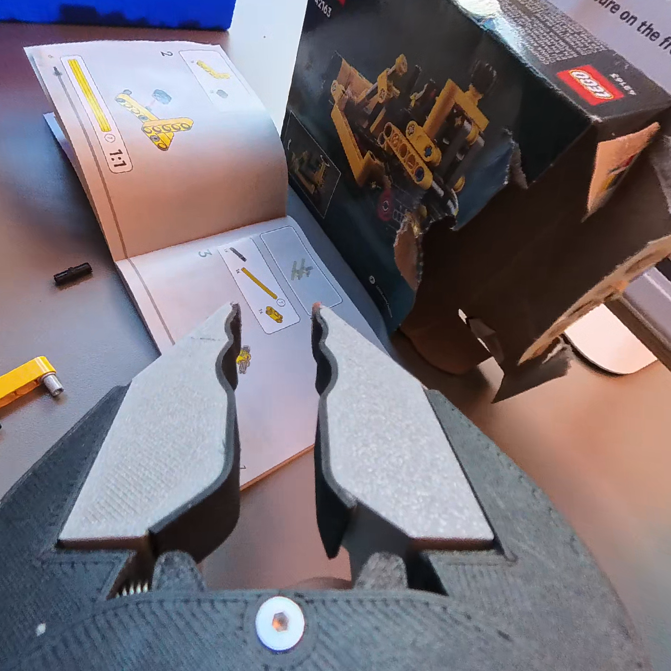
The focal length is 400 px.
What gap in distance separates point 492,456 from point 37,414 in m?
0.155

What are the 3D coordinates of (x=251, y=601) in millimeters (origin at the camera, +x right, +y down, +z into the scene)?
(-11, 34, 50)

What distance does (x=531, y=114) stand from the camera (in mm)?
133

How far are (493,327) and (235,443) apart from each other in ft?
0.515

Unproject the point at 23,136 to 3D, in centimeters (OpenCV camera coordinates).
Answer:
(-17.1, -10.8, 19.9)

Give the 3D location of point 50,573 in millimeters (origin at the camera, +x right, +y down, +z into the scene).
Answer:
(-42, 35, 52)

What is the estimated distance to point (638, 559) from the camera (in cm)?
20.6

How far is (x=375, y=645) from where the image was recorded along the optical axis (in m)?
0.048

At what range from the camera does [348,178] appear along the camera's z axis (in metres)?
0.211

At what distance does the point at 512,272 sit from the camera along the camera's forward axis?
0.558ft

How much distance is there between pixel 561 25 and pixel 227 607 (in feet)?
0.605

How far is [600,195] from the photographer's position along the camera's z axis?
14.5 centimetres

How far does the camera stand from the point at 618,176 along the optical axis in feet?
0.485

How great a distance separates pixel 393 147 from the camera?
181 millimetres

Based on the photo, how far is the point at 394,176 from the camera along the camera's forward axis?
0.186 metres
